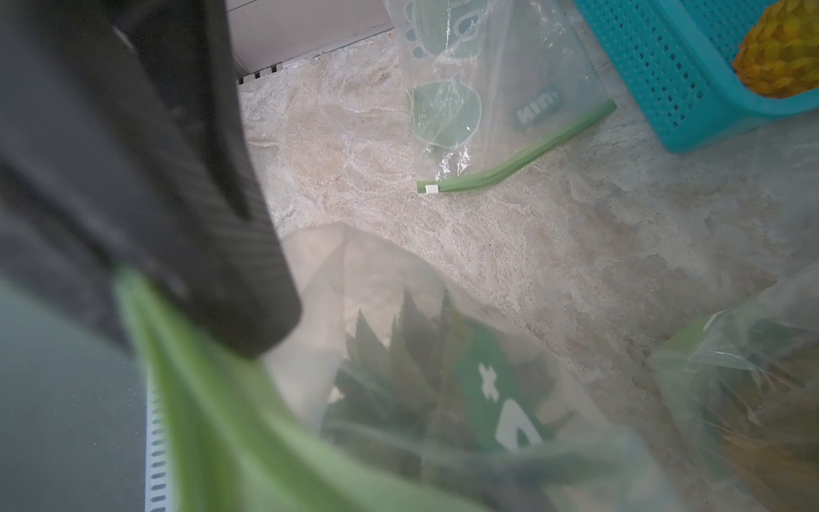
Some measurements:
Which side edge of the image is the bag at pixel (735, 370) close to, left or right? Right
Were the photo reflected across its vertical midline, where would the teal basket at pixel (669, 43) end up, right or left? Left
